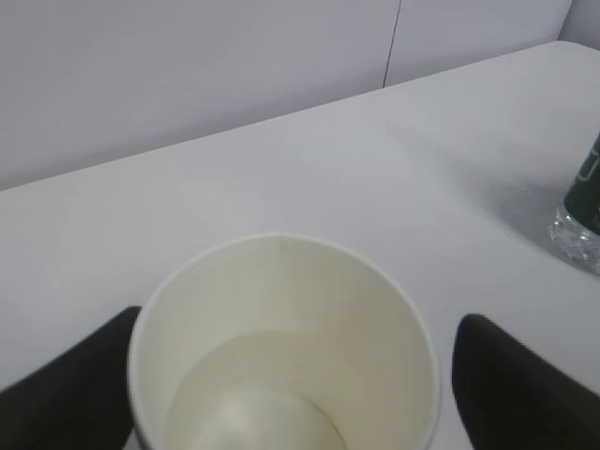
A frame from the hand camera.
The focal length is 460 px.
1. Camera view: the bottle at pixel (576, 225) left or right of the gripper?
right
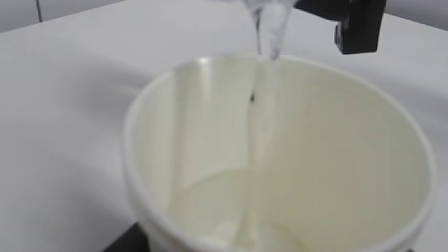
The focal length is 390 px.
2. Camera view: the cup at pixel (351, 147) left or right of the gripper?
right
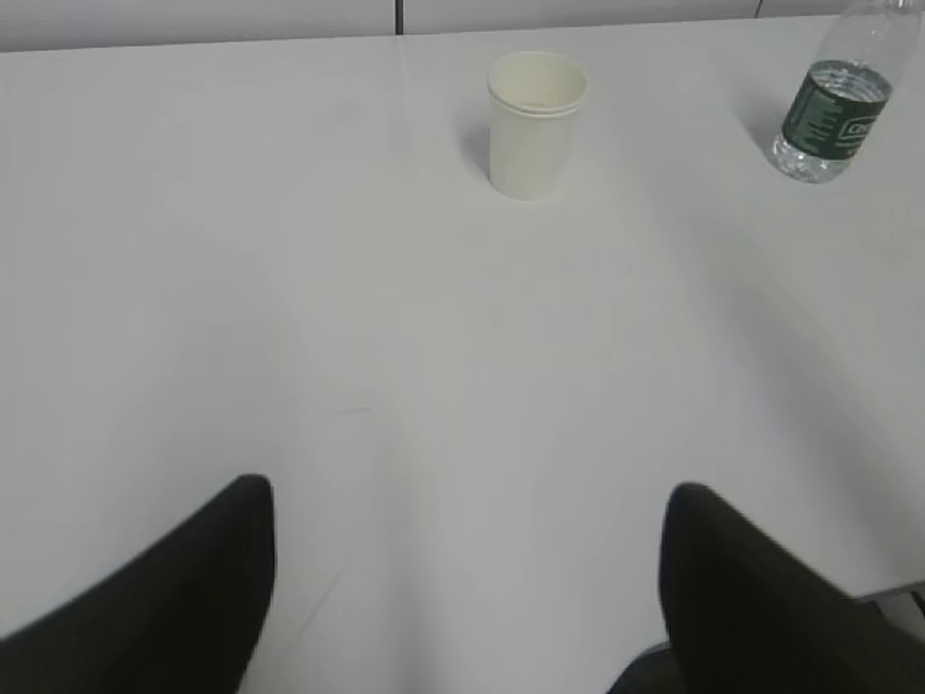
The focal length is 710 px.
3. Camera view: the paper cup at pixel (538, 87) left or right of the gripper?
right
